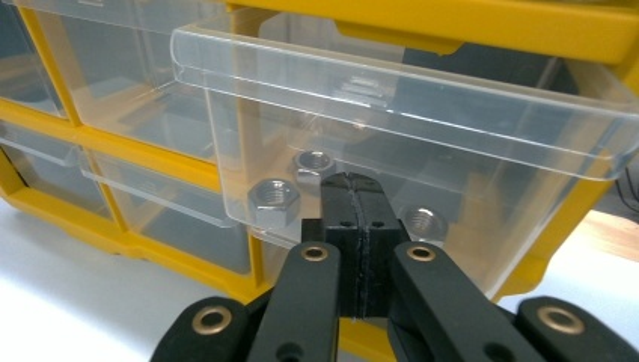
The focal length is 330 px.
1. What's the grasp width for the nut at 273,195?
2.1 cm
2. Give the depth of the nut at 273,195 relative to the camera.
13.0 cm
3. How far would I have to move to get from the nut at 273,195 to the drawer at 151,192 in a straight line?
10.1 cm
